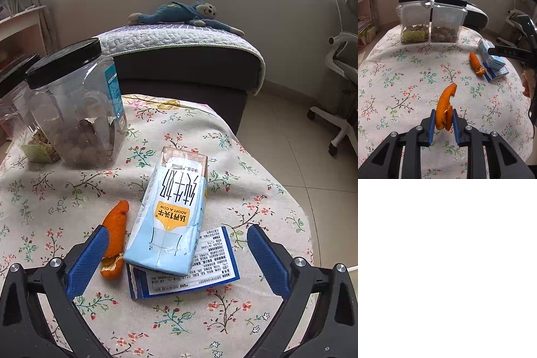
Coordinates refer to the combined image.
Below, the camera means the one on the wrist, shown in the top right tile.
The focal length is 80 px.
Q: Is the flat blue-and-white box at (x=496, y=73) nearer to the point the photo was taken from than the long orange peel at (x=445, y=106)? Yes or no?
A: no
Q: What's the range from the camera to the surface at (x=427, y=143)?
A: 6.1 cm
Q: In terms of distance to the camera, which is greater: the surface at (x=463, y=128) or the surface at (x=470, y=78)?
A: the surface at (x=470, y=78)
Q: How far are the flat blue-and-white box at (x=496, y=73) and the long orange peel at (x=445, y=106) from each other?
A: 18.7 cm
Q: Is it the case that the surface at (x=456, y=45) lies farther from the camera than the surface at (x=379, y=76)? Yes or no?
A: yes
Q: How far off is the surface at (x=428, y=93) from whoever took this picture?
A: 16.6 cm
